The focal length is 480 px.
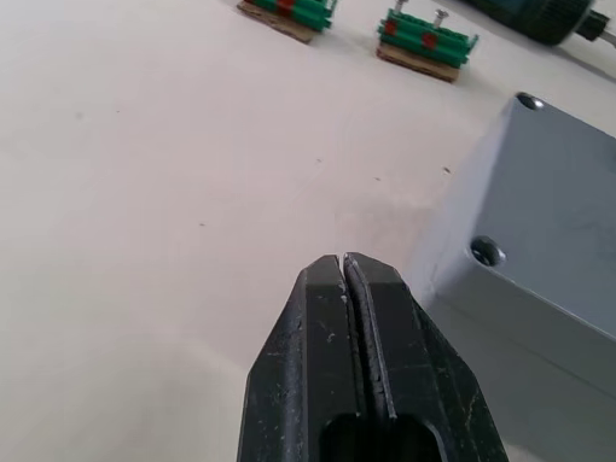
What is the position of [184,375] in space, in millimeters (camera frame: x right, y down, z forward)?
(-33, 39, 127)

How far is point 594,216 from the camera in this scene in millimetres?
112

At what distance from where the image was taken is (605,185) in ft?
0.403

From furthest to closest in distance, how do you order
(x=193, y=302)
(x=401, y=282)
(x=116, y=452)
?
(x=193, y=302), (x=116, y=452), (x=401, y=282)

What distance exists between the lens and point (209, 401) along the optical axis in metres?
0.125

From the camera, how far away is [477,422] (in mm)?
61

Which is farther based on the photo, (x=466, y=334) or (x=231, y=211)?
(x=231, y=211)

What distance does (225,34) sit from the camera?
0.223 metres

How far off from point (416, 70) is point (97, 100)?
155 mm

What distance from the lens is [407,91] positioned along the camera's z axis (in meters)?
0.234

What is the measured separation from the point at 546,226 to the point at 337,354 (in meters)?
0.064

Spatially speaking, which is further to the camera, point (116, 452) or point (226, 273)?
point (226, 273)

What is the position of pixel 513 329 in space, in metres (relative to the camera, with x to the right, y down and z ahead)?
(0.042, 0.020, 0.097)

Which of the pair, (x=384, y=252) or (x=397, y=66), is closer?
(x=384, y=252)

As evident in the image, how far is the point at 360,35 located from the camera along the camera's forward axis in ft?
0.829

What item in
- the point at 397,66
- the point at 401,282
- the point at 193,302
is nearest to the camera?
the point at 401,282

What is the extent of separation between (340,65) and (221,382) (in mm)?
165

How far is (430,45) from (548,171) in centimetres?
14.3

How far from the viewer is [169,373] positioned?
0.414 feet

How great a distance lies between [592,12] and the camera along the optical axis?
0.284 metres

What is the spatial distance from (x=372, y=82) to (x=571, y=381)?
0.165m

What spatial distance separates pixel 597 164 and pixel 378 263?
77mm

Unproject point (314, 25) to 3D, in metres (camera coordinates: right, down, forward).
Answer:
(0.003, -0.103, 0.238)
